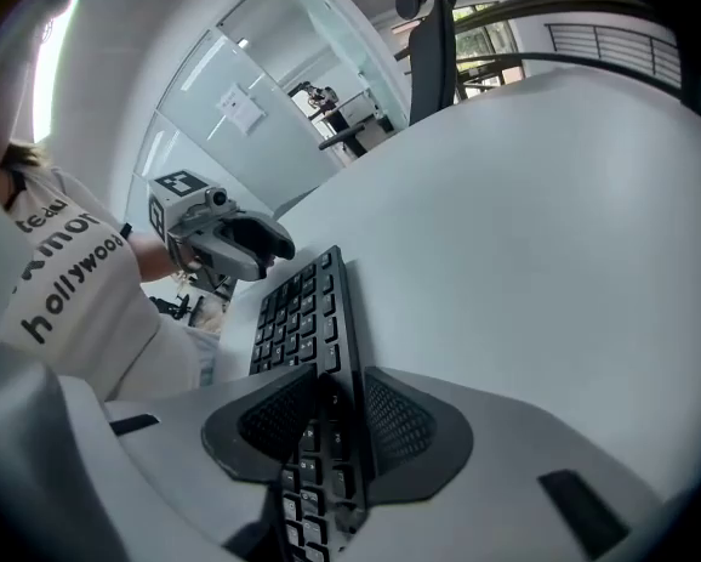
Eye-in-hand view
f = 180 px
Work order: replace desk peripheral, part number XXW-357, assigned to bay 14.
Prompt: What is the distance between the camera and the keyboard at pixel [300, 317]? (in centimetres)
Response: 14.4cm

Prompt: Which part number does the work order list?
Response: XXW-357

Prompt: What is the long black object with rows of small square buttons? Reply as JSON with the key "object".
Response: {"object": "keyboard"}

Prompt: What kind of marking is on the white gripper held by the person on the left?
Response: It has square black-and-white fiducial markers on it.

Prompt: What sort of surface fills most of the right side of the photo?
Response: It is a plain, smooth white tabletop.

Prompt: Find the distance between the point at [463, 352] and the camera. (in centimetres)
Response: 9.1cm

